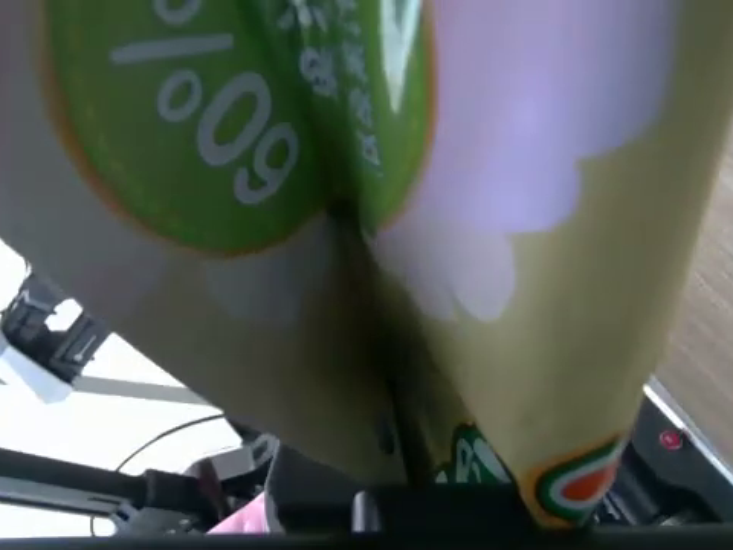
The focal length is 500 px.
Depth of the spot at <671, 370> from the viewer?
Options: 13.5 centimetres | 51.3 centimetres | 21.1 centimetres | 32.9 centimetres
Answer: 32.9 centimetres
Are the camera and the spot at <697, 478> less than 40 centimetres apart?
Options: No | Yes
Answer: Yes
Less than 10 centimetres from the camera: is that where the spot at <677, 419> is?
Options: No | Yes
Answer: No
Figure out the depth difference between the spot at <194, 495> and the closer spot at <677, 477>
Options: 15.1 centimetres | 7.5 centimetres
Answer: 15.1 centimetres
